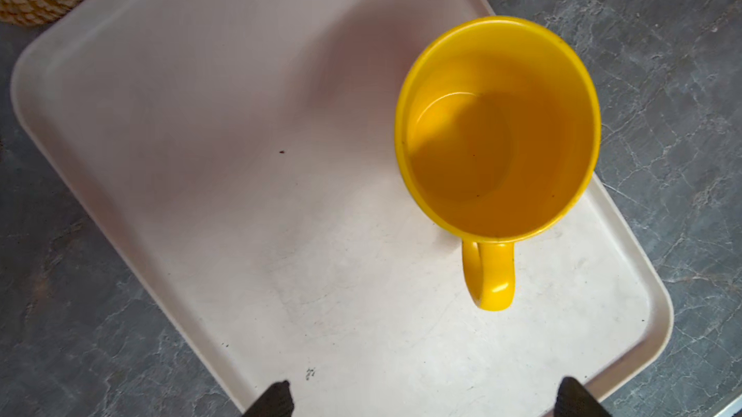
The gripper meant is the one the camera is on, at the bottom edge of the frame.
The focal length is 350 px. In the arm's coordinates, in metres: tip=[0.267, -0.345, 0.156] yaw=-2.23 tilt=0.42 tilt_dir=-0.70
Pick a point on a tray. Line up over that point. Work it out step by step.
Tray: pixel (205, 98)
Going straight down, the gripper lands at: (415, 271)
Gap right in the picture ≈ -0.134 m
Gap up in the picture ≈ 0.106 m
Picture right, in the arm's axes = (cos(yaw), sin(yaw)) = (cos(-2.23), sin(-2.23)) = (-0.612, -0.790)
Picture up, in the arm's axes = (-sin(yaw), cos(yaw)) = (0.790, -0.612)
Move = gap right × picture right + gap up × picture up = -0.134 × (-0.612, -0.790) + 0.106 × (0.790, -0.612) = (0.166, 0.041) m
Goal = tip + move = (0.267, -0.345) + (0.166, 0.041) = (0.433, -0.304) m
Length of the move = √(0.166² + 0.041²) = 0.171 m
Lined up before moving (within 0.02 m)? 0.171 ≥ 0.02, so no
